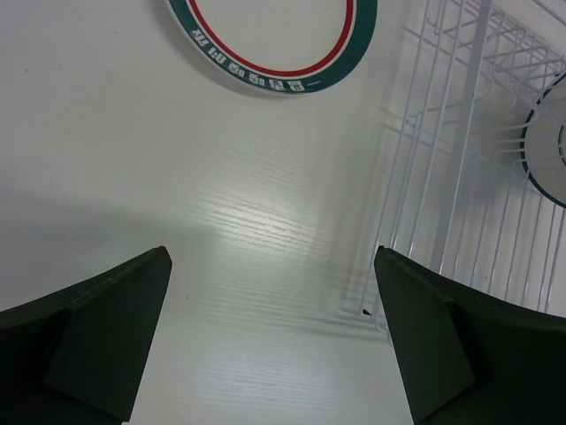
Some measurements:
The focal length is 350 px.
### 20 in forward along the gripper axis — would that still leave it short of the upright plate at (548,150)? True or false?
False

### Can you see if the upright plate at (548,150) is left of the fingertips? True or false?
False

